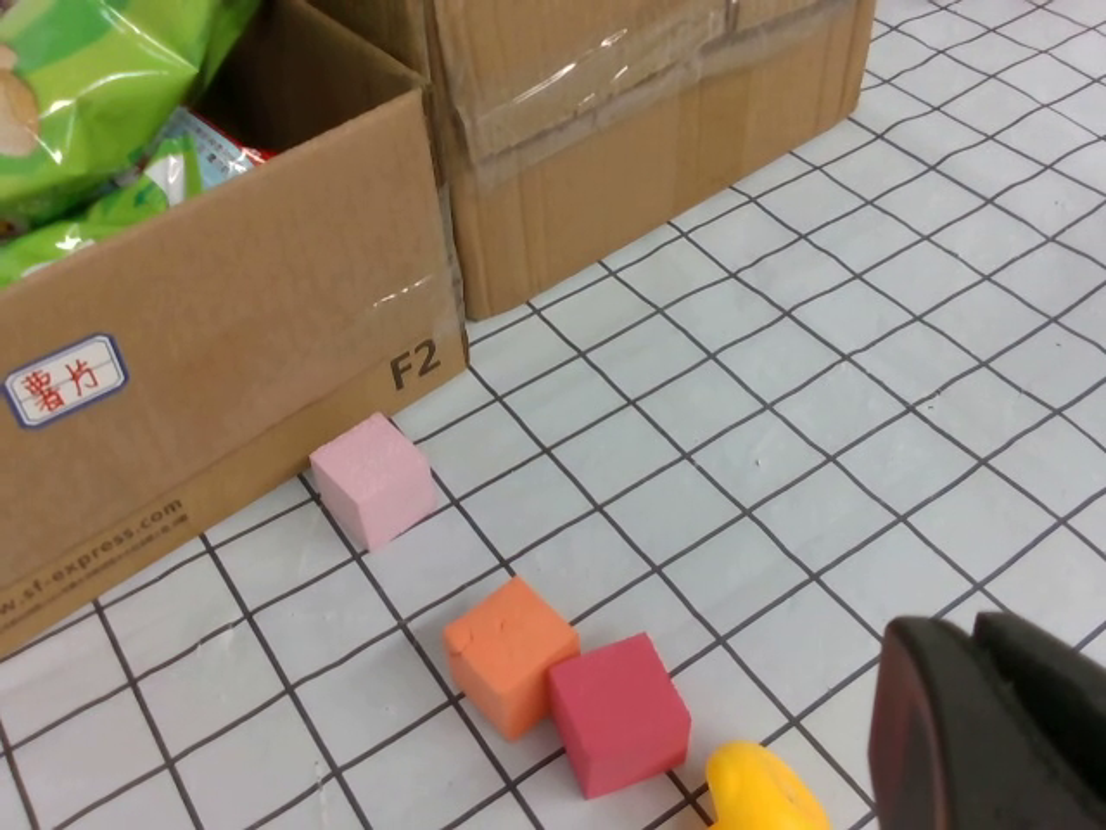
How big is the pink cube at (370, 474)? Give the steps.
Actual span ≈ 4.9 cm
Opposite edges: (345, 434), (406, 530)
Span in pixels = √((406 − 345)² + (530 − 434)²) = 114 px
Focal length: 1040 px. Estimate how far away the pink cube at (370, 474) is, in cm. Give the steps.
Distance = focal length × actual span ÷ span in pixels = 1040 × 4.9 ÷ 114 = 44.7 cm
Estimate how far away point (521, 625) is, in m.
0.371
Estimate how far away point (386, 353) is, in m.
0.463
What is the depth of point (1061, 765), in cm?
8.1
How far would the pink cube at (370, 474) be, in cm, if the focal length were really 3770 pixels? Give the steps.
Distance = focal length × actual span ÷ span in pixels = 3770 × 4.9 ÷ 114 = 162.0 cm
